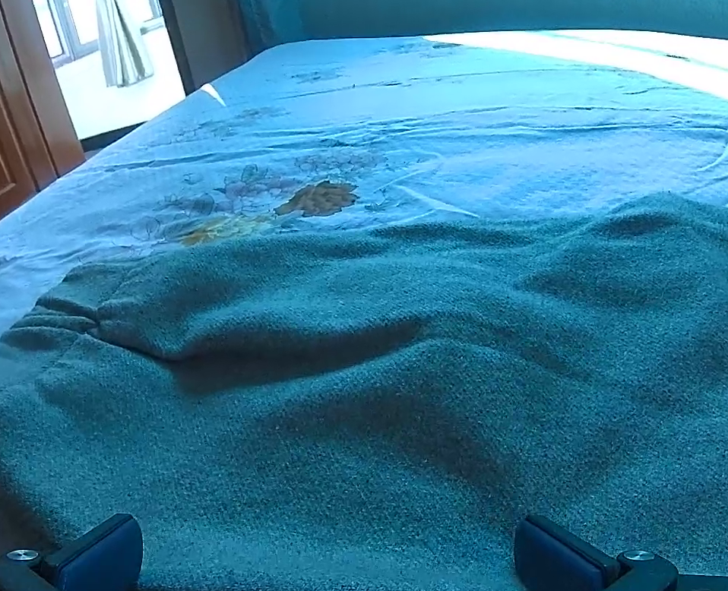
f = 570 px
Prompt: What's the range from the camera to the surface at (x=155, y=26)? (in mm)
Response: That's 3021mm.

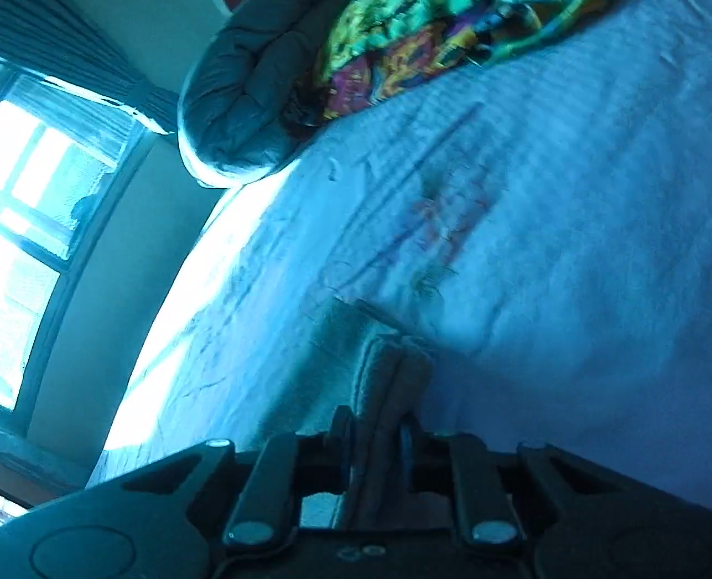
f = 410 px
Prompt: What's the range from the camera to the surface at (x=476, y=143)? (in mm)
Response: That's 247mm.

